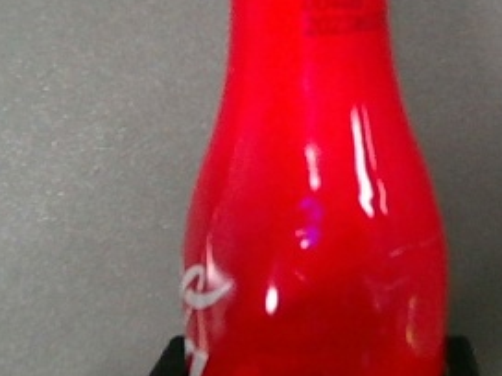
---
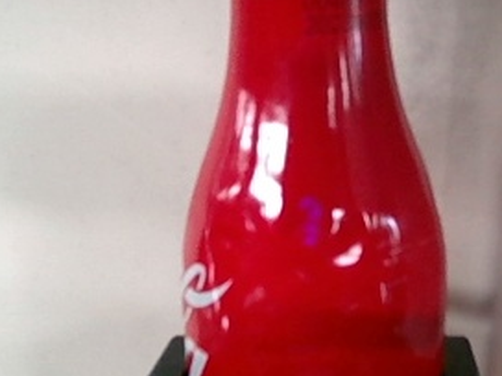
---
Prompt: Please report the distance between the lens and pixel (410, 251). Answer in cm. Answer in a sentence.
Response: The camera sees pixel (410, 251) at a depth of 12.2 cm.

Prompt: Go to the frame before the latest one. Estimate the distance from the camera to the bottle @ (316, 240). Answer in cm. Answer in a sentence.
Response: In camera coordinates, the bottle @ (316, 240) has a depth of 11.7 cm.

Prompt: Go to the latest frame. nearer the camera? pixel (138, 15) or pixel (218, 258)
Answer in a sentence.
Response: Comparing pixel (138, 15) and pixel (218, 258), the smaller distance from the camera belongs to pixel (218, 258).

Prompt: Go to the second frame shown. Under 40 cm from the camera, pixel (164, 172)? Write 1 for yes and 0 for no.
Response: 1

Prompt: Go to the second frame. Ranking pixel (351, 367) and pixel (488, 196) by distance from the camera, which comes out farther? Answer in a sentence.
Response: For pixel (351, 367) versus pixel (488, 196), the deeper object is pixel (488, 196).

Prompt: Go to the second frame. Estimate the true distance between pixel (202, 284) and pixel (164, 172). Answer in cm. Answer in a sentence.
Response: The distance from pixel (202, 284) to pixel (164, 172) is 9.1 cm.

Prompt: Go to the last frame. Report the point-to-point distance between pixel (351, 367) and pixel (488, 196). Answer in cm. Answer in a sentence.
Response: In the real scene, pixel (351, 367) and pixel (488, 196) are separated by 7.9 cm, point to point.

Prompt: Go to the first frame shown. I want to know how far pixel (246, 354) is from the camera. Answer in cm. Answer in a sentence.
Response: The camera's distance to pixel (246, 354) comes out to 12.3 cm.

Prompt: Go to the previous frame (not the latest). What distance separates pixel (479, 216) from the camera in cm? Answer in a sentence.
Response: The distance between the lens and pixel (479, 216) is 14.8 cm.

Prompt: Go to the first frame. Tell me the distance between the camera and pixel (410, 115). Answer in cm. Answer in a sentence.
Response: Pixel (410, 115) has a depth from the camera of 14.4 cm.

